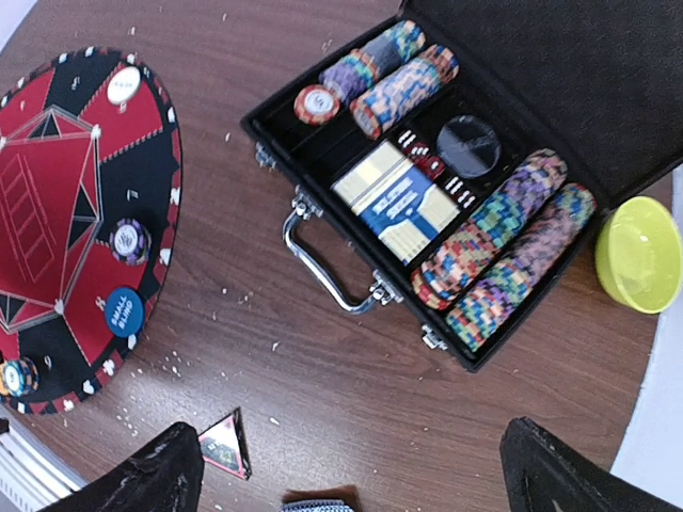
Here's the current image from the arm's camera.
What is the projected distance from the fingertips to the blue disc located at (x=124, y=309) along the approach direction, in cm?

19.3

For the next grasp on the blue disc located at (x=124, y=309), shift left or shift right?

left

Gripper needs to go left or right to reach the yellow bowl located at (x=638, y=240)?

right

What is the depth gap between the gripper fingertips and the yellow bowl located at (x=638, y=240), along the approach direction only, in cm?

21.8

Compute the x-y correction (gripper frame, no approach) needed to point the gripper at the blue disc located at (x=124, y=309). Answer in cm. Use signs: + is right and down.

(-21.6, 8.3)

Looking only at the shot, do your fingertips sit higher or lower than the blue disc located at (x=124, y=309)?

lower

